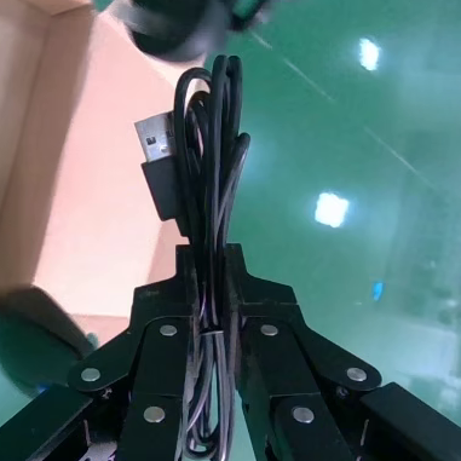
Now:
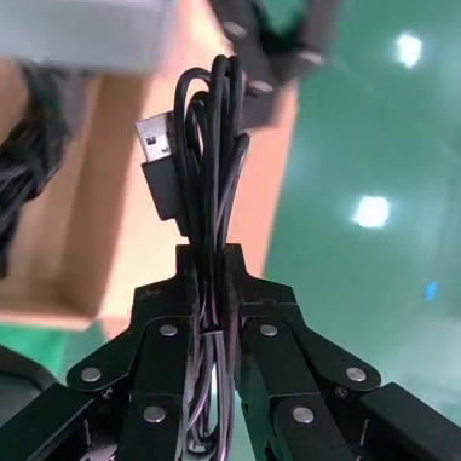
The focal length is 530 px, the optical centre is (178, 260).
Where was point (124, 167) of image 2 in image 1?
[60, 163]
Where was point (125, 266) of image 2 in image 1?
[59, 262]
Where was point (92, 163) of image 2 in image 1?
[29, 158]
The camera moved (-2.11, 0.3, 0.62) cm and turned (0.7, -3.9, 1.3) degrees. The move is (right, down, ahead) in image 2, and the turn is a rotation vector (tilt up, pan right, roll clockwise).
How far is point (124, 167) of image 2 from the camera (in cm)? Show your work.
Same point in image 1: (60, 163)
Lens distortion: small
Without the rotation = (60, 163) rotated by (-0.7, 3.9, -1.3) degrees = (96, 173)
Parallax in x = 96 − 124 = -28 px
Pixels from centre = 96 − 178 = -82 px
Depth = (focal length × move right − pixels from centre × move ahead) ÷ parallax = (530 × (-2.11) − (-82) × 0.62) ÷ (-28) = (-1118.3 − (-50.84)) ÷ (-28) = -1067.46 ÷ (-28) = 38.1 cm
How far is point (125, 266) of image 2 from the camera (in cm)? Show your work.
Same point in image 1: (59, 262)
Lens distortion: small
Without the rotation = (59, 262) rotated by (-0.7, 3.9, -1.3) degrees = (97, 271)
Parallax in x = 97 − 125 = -28 px
Pixels from centre = 97 − 178 = -81 px
Depth = (focal length × move right − pixels from centre × move ahead) ÷ parallax = (530 × (-2.11) − (-81) × 0.62) ÷ (-28) = (-1118.3 − (-50.22)) ÷ (-28) = -1068.08 ÷ (-28) = 38.1 cm
